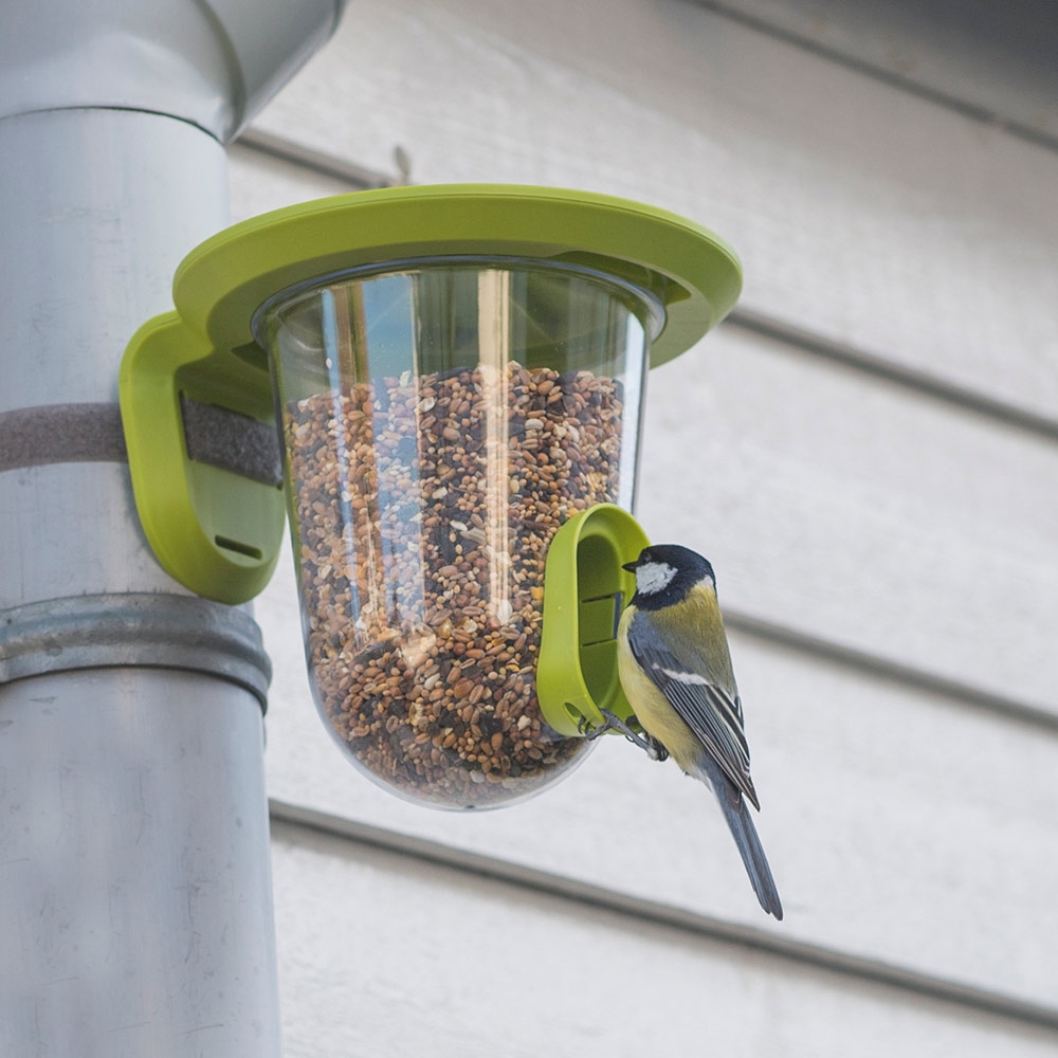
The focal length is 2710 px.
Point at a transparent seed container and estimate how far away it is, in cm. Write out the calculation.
Pixel: (449, 499)
Edge pixels: (419, 800), (470, 258)
Span in pixels = sqrt((470 - 419)^2 + (800 - 258)^2) = 544 px
Actual span ≈ 17.9 cm
Distance = focal length * actual span / span in pixels = 2710 * 17.9 / 544 = 89.2 cm
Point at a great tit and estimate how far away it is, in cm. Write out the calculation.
Pixel: (690, 690)
Edge pixels: (645, 550), (769, 912)
Span in pixels = sqrt((769 - 645)^2 + (912 - 550)^2) = 383 px
Actual span ≈ 13.9 cm
Distance = focal length * actual span / span in pixels = 2710 * 13.9 / 383 = 98.4 cm
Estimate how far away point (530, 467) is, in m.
0.90
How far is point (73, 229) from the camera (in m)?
0.85
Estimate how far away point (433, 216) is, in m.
0.84
